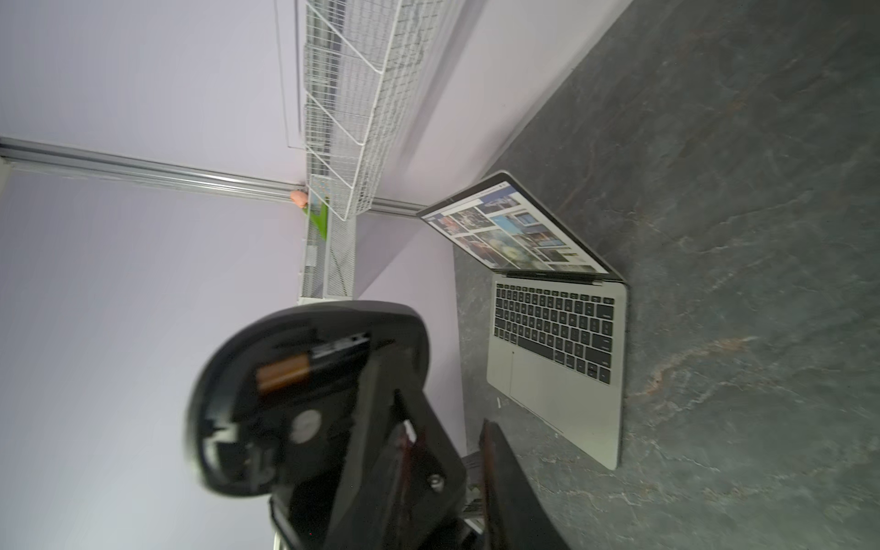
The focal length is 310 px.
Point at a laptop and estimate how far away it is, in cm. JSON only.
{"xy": [557, 323], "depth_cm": 47.5}
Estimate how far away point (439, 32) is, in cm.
46.3
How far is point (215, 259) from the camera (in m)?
0.720
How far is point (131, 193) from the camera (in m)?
0.696
